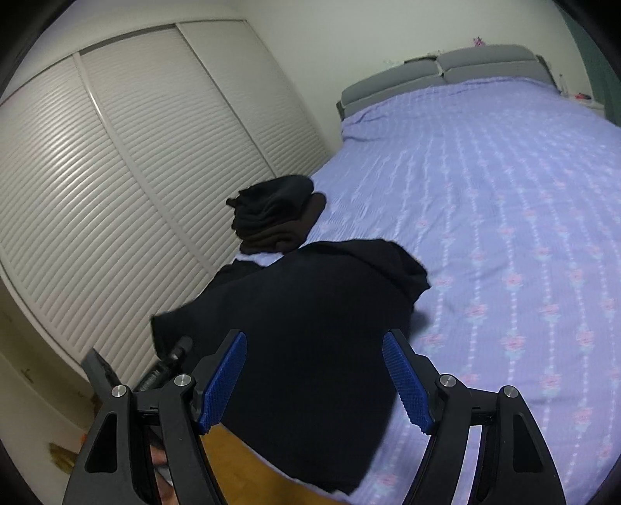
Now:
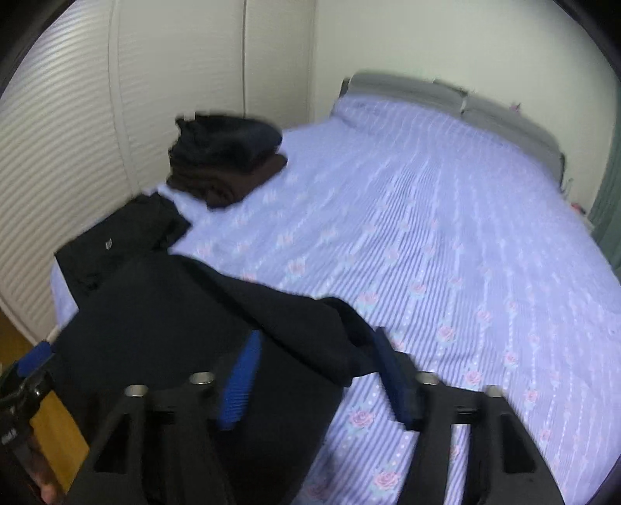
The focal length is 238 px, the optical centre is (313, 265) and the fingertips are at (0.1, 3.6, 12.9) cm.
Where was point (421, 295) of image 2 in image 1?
[451, 240]
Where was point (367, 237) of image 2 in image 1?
[401, 222]
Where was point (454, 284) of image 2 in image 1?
[475, 221]
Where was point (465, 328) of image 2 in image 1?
[493, 247]
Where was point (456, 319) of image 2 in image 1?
[483, 244]
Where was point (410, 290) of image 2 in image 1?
[442, 241]
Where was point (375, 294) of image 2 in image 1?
[418, 255]
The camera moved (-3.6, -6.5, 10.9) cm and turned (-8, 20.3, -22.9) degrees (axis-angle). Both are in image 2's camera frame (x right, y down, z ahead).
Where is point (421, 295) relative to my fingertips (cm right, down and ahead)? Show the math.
Match in image 1: (451, 240)
Lens distortion: too large to triangulate
Depth by eye ≈ 28.9 cm
Right of the camera ≈ 14.2 cm
Down from the camera ≈ 3.8 cm
From the fingertips = (right, down, depth) - fingertips = (14.2, 3.8, 28.9) - (0.1, 3.6, 12.9) = (14.1, 0.2, 16.0) cm
Between the fingers? no
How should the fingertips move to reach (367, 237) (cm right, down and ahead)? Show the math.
Match in image 1: (401, 222)
Lens distortion: too large to triangulate
Depth by eye ≈ 36.9 cm
Right of the camera ≈ 8.5 cm
Down from the camera ≈ -4.5 cm
From the fingertips = (right, down, depth) - fingertips = (8.5, -4.5, 36.9) - (0.1, 3.6, 12.9) = (8.4, -8.1, 24.0) cm
Between the fingers? no
